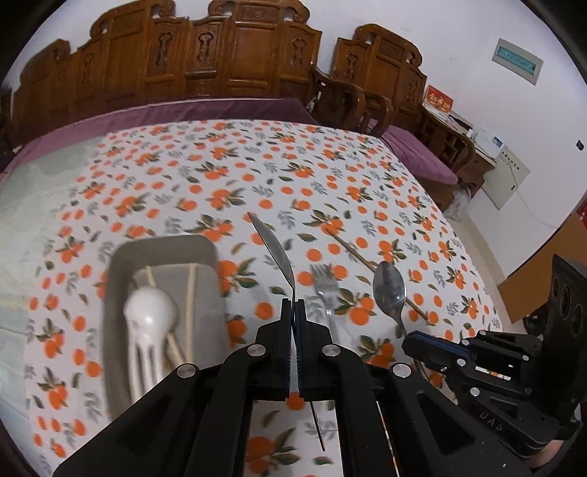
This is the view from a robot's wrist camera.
The distance separating the grey tray seen at (x=121, y=257) and the spot at pixel (x=139, y=325) is roughly 3 in.
The photo places the spot at pixel (x=471, y=150) at a depth of 34 in.
The camera sees the grey tray seen at (x=121, y=257) at a depth of 8 in.
Of the spot at pixel (x=139, y=325) and the spot at pixel (x=146, y=279), the camera is farther from the spot at pixel (x=146, y=279).
